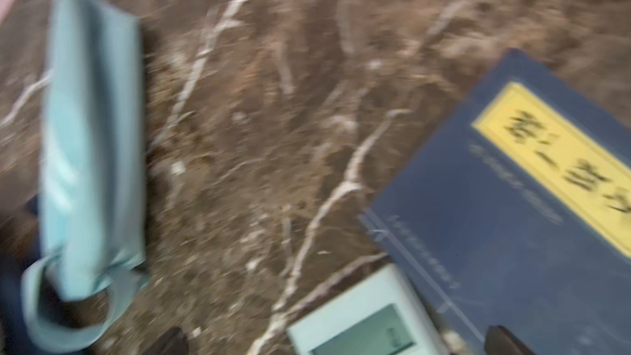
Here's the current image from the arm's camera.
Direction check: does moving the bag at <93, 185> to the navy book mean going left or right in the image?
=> right
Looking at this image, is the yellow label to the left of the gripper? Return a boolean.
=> false
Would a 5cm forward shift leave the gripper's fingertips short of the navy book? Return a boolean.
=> true
